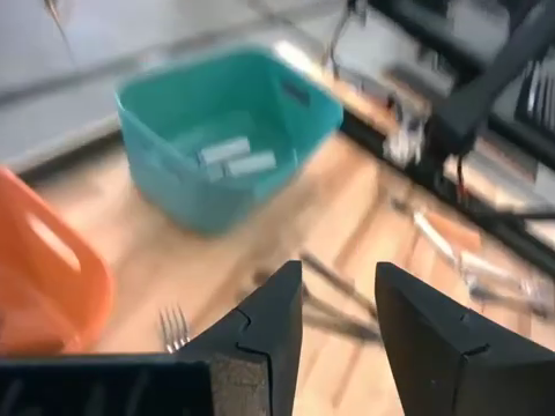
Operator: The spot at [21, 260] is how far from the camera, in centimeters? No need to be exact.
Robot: 35 centimeters
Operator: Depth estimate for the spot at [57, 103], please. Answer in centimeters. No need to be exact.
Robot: 171 centimeters
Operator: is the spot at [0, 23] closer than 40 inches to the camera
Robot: no
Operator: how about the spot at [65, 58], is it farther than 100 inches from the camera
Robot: no
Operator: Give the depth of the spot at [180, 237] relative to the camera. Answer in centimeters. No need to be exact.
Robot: 45 centimeters
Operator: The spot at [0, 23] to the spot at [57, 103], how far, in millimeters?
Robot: 620 millimeters
